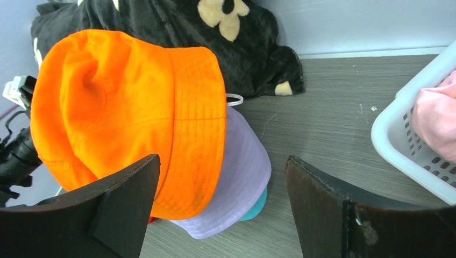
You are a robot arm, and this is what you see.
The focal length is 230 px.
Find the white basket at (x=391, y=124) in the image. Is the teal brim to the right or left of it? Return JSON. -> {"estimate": "left"}
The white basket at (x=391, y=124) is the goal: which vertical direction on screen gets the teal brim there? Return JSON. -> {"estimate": "up"}
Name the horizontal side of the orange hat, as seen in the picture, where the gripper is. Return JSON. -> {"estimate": "right"}
